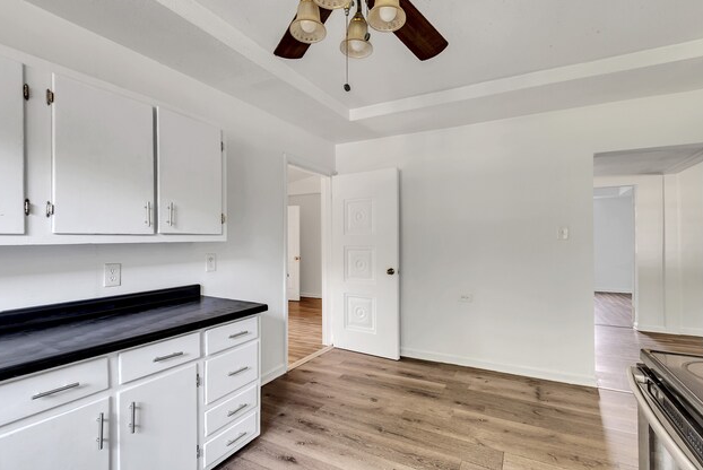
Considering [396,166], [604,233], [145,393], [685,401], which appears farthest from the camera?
[604,233]

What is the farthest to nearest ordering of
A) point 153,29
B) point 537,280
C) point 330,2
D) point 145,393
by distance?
1. point 537,280
2. point 153,29
3. point 145,393
4. point 330,2

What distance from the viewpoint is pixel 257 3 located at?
68.9 inches

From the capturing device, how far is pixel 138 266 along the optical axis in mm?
1972

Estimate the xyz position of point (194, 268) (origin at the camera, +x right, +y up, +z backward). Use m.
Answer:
(-1.08, -0.23, -2.30)

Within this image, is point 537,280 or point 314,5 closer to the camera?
point 314,5

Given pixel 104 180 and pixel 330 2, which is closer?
pixel 330 2

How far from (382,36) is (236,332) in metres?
1.97

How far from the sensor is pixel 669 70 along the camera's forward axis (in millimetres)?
2259

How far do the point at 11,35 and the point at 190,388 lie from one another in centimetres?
183

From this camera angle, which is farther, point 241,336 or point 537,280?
point 537,280

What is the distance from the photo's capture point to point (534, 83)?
248 cm

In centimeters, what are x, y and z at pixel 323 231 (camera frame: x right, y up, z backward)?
(-33, 5, -393)

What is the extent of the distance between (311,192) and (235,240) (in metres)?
4.48

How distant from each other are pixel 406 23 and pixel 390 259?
2375 millimetres

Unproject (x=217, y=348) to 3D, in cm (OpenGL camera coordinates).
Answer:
(-72, -61, -179)

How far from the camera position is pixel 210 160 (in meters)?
2.11

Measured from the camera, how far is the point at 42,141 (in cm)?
139

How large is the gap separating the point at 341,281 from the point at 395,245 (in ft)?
2.52

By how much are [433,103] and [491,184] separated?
99cm

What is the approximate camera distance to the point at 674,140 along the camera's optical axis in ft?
8.71

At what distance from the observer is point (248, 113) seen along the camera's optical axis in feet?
9.05

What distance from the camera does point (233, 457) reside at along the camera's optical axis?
1.96 m
